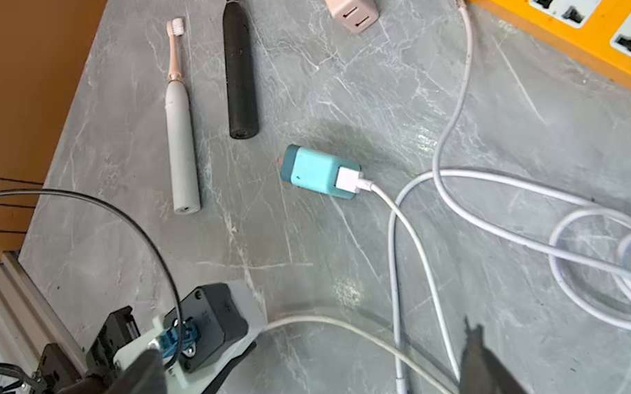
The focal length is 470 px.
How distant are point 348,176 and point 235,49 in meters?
0.181

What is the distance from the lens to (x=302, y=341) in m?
0.373

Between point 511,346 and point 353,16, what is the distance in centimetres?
23.3

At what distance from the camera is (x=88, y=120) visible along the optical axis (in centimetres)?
62.7

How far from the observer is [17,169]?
0.692 meters

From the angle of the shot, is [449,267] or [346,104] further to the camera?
[346,104]

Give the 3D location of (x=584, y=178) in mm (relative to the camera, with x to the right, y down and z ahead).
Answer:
(152, -12, 266)

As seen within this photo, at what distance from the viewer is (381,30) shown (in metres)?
0.356

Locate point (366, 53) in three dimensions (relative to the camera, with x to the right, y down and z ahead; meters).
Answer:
(0.041, -0.109, 0.363)

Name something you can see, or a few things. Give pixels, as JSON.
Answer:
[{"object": "white cable", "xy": [379, 199]}]

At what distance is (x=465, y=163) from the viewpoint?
12.12 inches

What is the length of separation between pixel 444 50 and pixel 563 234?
137 millimetres

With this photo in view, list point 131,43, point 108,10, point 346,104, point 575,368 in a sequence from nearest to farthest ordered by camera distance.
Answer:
point 575,368, point 346,104, point 131,43, point 108,10

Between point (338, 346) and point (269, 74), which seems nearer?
point (338, 346)

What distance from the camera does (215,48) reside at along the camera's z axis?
482 mm

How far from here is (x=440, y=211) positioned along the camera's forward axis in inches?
12.45

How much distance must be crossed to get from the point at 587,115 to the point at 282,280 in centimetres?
24.6

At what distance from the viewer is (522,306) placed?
0.282 meters
